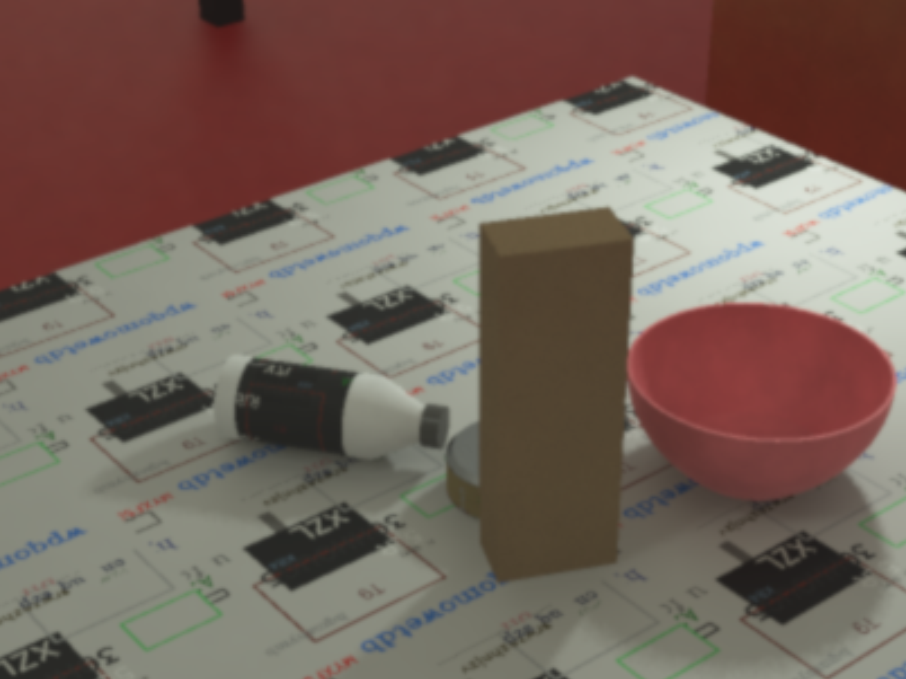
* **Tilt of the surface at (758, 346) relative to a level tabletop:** 68 degrees
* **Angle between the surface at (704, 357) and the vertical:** 27 degrees
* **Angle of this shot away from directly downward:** 59 degrees
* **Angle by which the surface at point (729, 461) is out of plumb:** 15 degrees
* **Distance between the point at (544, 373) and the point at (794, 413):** 283 mm
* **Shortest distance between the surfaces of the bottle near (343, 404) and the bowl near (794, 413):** 122 mm
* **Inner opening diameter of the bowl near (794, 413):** 169 mm
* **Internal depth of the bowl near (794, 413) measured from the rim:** 68 mm
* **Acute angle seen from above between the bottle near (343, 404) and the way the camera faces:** 74 degrees
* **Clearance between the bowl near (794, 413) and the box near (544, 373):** 43 mm
